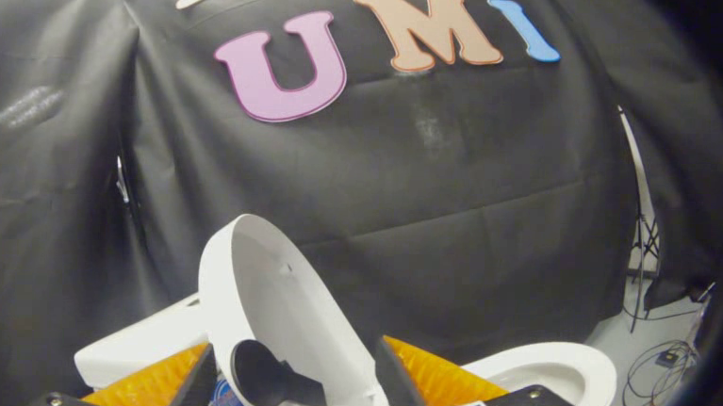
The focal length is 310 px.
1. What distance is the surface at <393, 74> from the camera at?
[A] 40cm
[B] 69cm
B
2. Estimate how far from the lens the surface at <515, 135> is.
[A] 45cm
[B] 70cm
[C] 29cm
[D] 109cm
B
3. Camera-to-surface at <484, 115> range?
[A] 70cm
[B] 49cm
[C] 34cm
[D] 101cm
A
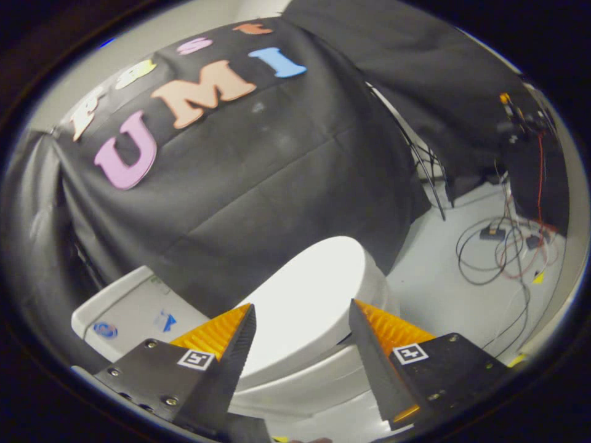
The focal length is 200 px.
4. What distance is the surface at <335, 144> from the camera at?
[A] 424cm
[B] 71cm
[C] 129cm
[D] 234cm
B
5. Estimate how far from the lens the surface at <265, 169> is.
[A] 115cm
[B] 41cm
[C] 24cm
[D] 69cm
D
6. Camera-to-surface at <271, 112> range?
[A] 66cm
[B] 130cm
A
